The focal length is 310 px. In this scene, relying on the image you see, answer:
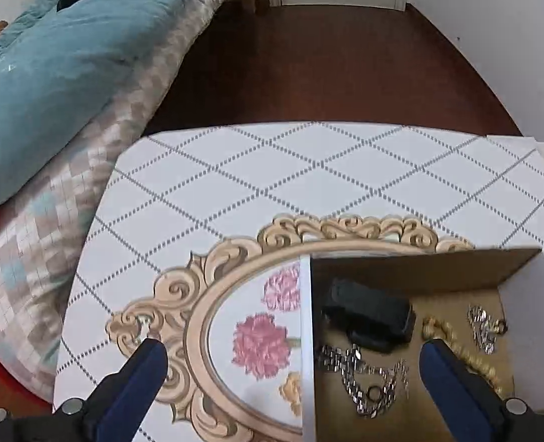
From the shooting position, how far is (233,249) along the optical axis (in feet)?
0.857

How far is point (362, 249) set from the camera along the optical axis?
250 millimetres

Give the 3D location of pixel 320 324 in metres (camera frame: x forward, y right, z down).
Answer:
(0.215, 0.035, 0.076)

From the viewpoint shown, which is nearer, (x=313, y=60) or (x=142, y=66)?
(x=142, y=66)

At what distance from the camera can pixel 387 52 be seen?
50.85 inches

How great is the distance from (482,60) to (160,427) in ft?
5.141

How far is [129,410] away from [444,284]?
217mm

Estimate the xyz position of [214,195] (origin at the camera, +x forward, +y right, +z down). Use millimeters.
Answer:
(295, -56, -25)

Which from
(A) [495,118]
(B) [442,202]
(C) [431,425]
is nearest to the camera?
(C) [431,425]

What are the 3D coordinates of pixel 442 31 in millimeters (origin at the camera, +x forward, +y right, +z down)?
(1308, 927, -1108)

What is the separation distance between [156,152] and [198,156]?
0.058 meters

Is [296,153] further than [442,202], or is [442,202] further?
[296,153]

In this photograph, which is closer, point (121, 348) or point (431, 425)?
point (431, 425)

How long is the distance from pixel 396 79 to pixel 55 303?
1364 mm

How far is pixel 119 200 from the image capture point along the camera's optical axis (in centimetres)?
30.7

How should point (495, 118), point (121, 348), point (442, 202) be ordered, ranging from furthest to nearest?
1. point (495, 118)
2. point (442, 202)
3. point (121, 348)

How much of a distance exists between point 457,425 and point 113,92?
524 mm

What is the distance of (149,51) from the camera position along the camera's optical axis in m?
0.487

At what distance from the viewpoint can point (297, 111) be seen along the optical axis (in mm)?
1052

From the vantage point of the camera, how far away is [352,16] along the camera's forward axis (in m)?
1.596

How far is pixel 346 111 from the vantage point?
1.039 metres

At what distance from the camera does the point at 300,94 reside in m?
1.110

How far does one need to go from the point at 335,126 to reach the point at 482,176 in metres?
0.177
